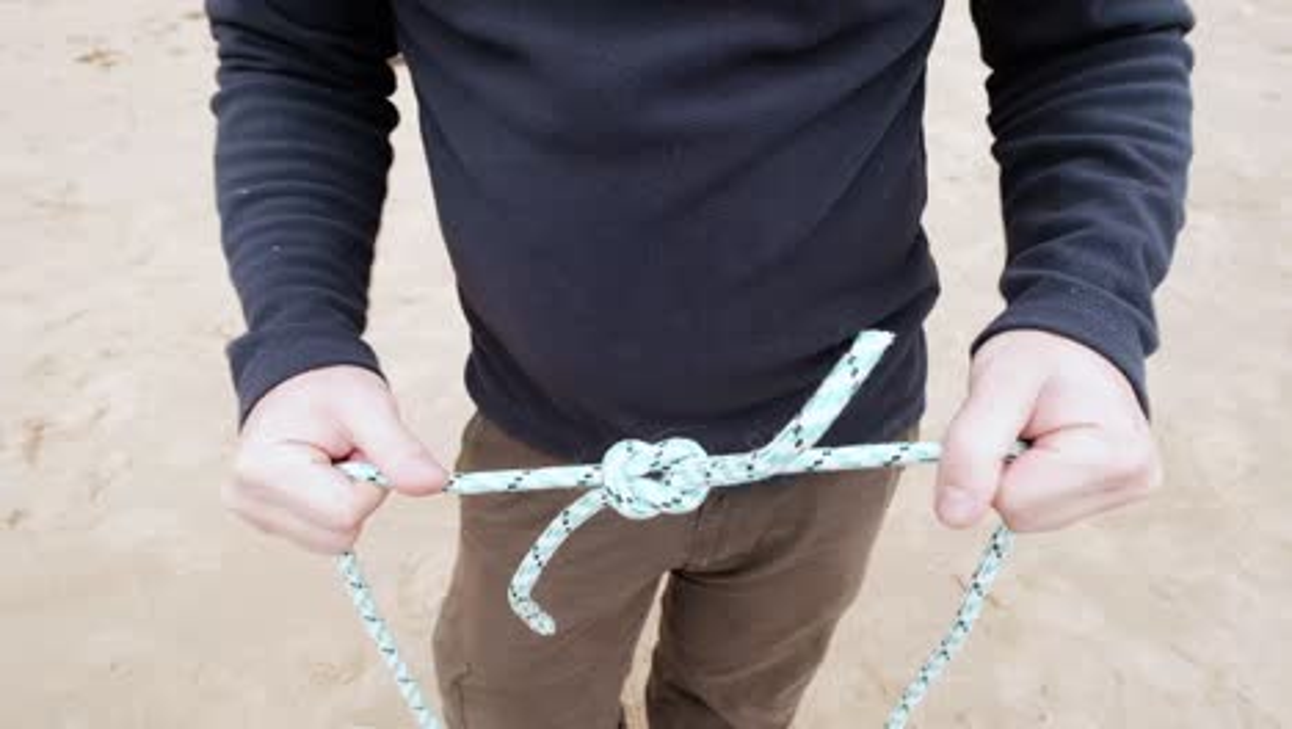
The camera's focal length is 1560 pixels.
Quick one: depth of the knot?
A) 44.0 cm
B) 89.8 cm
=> B
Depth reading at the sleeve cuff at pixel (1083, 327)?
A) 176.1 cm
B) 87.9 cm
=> B
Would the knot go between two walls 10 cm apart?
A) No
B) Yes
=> B
